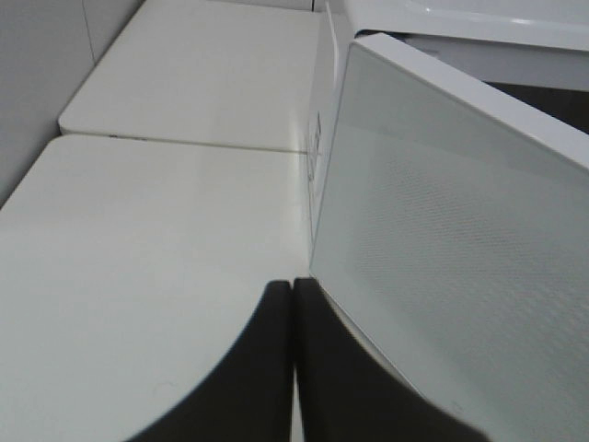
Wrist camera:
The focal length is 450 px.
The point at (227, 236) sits 50.3 cm from the camera.
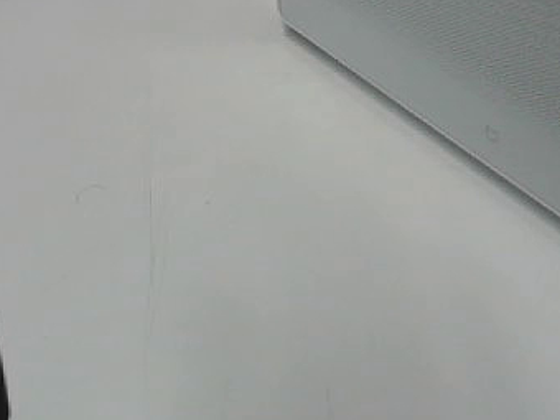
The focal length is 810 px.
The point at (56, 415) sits 38.8 cm from the camera.
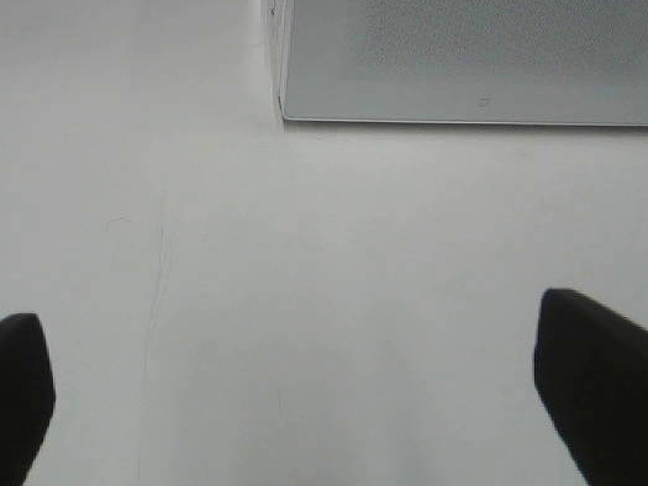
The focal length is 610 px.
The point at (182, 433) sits 36.3 cm from the camera.
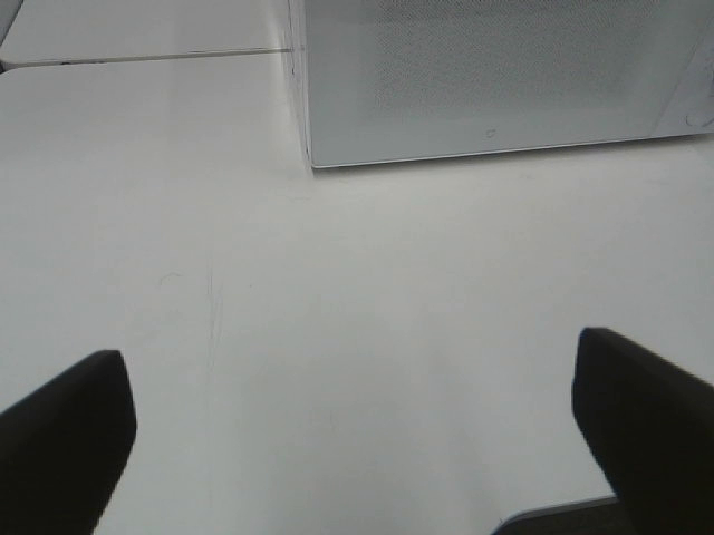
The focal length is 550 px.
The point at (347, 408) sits 38.0 cm from the camera.
